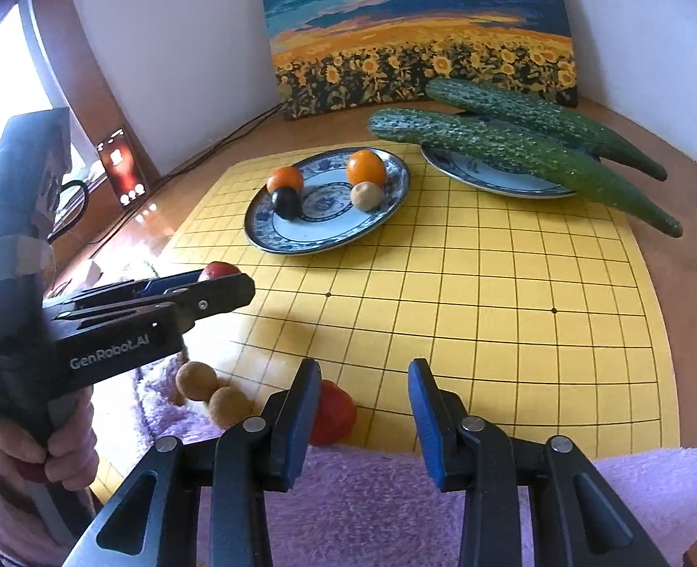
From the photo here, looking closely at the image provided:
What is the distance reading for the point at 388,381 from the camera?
5.91 inches

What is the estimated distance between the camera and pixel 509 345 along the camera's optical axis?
0.465ft

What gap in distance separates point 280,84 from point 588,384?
560 millimetres

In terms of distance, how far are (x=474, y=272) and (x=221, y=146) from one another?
51.9 centimetres

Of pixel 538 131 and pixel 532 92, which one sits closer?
pixel 538 131

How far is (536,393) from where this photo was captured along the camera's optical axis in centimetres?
12.2

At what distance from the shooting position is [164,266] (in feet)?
0.93

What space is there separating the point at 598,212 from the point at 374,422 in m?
0.23

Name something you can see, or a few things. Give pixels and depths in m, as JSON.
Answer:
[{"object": "phone", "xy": [123, 174], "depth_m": 0.437}, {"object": "purple towel", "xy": [390, 514], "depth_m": 0.096}, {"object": "red tomato", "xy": [334, 419], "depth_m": 0.119}]

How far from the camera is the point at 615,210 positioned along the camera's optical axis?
0.17 m

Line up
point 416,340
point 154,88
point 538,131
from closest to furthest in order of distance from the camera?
point 416,340, point 538,131, point 154,88

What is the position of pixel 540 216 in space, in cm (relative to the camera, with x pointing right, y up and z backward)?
(14.4, 5.2, -19.0)

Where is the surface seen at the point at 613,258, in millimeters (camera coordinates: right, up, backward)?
(183, 19, -150)

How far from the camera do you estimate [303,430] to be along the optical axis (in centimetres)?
8.3

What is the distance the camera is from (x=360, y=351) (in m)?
0.17

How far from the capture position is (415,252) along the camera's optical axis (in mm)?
200

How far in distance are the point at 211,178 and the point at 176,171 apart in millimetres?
182

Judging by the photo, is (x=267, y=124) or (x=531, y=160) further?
(x=267, y=124)
